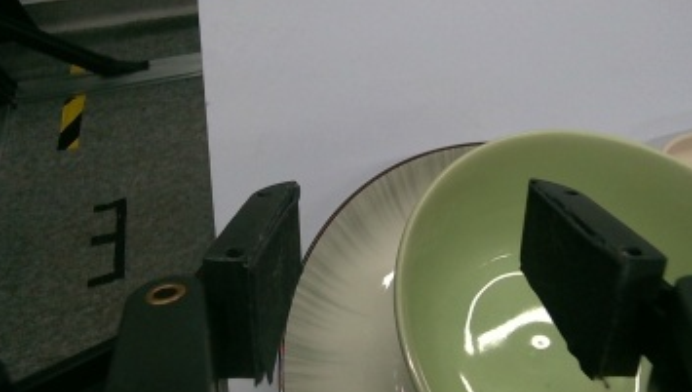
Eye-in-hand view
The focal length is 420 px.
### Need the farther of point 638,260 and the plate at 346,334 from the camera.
the plate at 346,334

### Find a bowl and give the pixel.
488,231

